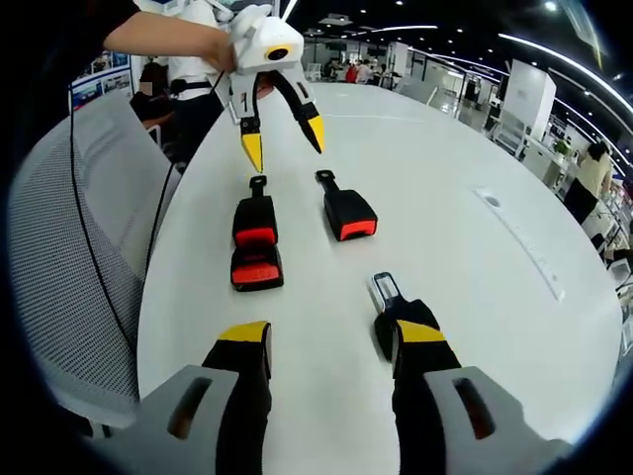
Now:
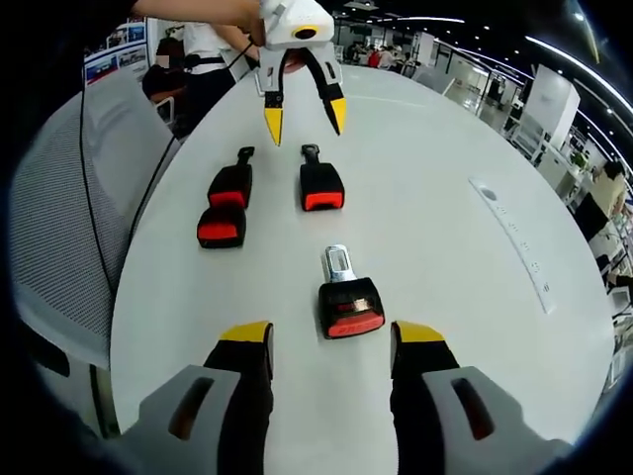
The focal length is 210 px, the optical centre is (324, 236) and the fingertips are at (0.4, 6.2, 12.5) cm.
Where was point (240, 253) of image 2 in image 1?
[282, 293]
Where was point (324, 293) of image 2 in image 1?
[383, 323]
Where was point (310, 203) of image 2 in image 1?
[344, 233]
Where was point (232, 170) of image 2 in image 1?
[253, 204]
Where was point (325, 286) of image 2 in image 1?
[382, 316]
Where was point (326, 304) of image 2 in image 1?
[388, 333]
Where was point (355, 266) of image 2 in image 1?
[403, 291]
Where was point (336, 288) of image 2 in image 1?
[392, 315]
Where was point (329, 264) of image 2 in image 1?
[379, 294]
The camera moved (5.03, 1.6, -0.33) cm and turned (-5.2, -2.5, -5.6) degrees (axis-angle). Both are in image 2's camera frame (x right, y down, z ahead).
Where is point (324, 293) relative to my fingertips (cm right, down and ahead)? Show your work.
Same point in image 1: (383, 323)
Lens distortion: too large to triangulate
Depth: about 16.6 cm
Right of the camera = (x - centre x) * depth / focal length = (324 - 324) * 16.6 / 210 = 0.0 cm
Down from the camera = (y - centre y) * depth / focal length = (293 - 236) * 16.6 / 210 = 4.5 cm
From the fingertips = (right, down, depth) - fingertips = (0.0, 4.5, 16.6) - (0.4, 6.2, 12.5) = (-0.4, -1.7, 4.1) cm
Between the fingers? no
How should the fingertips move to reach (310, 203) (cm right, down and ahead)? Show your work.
Same point in image 1: (344, 233)
Lens distortion: small
Without the rotation = (344, 233) rotated by (5.2, 2.5, 5.6) degrees = (355, 216)
Shift in x = 355 - 310 = 45 px
Pixels from centre = 355 - 324 = 31 px
Depth = (focal length * move right - pixels from centre * move ahead) / shift = (210 * 5.03 - 31 * (-0.33)) / 45 = (1056.3 - (-10.23)) / 45 = 1066.53 / 45 = 23.7 cm
Right of the camera = (x - centre x) * depth / focal length = (310 - 324) * 23.7 / 210 = -1.6 cm
Down from the camera = (y - centre y) * depth / focal length = (203 - 236) * 23.7 / 210 = -3.7 cm
From the fingertips = (right, down, depth) - fingertips = (-1.6, -3.7, 23.7) - (0.4, 6.2, 12.5) = (-2.0, -9.9, 11.2) cm
Between the fingers? no
